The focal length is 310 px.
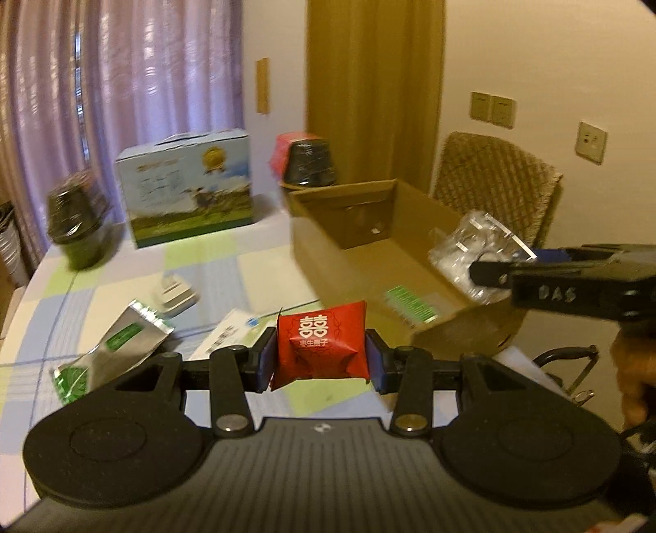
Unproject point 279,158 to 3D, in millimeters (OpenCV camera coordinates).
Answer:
(-95, -226, 646)

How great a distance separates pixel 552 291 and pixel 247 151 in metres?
0.573

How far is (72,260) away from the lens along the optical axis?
475 millimetres

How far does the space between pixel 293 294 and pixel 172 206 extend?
1.040 feet

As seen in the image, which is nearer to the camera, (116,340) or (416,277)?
(116,340)

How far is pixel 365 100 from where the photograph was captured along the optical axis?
31.22 inches

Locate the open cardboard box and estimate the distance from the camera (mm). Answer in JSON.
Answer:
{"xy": [328, 250], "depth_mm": 362}

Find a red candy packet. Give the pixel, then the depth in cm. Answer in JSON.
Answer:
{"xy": [322, 342], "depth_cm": 13.4}

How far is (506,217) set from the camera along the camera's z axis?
2.406ft

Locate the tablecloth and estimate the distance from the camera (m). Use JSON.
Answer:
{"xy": [123, 287], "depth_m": 0.465}

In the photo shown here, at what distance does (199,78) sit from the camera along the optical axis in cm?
117.3

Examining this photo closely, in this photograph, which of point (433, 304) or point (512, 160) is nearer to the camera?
point (433, 304)

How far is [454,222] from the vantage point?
1.410ft

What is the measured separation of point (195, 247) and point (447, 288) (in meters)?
0.478

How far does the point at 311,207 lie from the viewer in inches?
19.85

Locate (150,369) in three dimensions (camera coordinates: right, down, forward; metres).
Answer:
(-0.054, 0.034, 0.082)

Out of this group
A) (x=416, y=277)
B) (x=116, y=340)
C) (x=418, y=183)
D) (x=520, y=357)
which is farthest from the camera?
(x=418, y=183)

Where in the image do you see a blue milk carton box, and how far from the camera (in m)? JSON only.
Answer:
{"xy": [189, 187], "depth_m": 0.556}

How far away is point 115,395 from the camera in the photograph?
59mm

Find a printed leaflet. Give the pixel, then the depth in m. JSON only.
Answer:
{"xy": [230, 334], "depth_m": 0.366}

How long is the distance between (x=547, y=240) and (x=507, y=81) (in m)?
0.469

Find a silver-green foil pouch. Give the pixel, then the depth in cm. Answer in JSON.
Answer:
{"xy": [119, 349], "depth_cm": 30.5}

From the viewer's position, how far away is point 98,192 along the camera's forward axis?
52.4 cm
